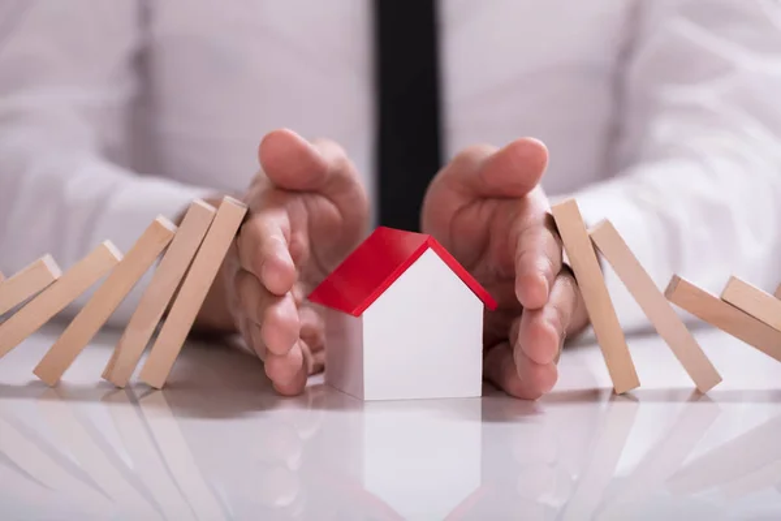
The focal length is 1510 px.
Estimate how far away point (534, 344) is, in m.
0.552
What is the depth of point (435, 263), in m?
0.587
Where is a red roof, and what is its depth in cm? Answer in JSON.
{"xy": [383, 270], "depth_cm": 59.0}
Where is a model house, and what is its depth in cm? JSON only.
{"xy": [402, 321], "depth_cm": 58.7}
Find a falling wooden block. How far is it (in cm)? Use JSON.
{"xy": [596, 296], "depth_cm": 59.3}
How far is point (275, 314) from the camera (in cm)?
55.7
